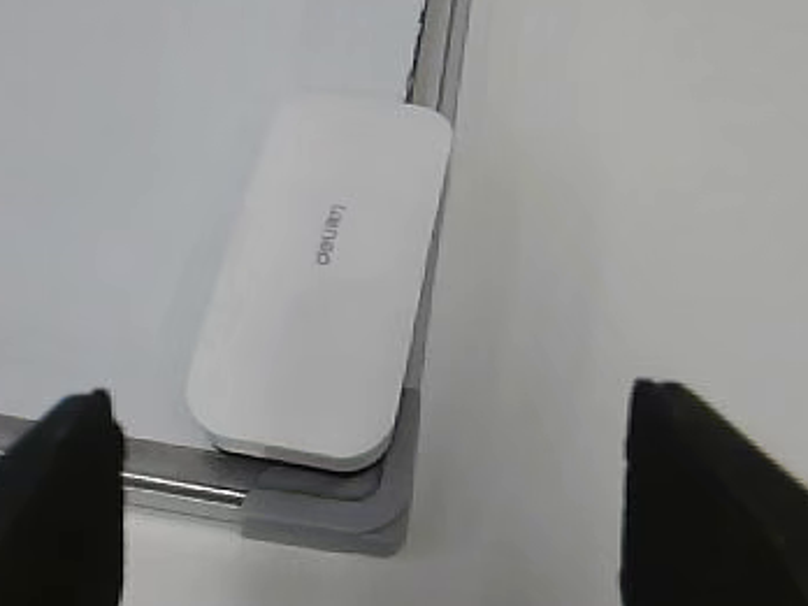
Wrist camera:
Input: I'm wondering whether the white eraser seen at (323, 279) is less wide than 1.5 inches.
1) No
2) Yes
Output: 1
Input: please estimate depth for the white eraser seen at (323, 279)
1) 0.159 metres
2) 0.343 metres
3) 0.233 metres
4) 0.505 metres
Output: 2
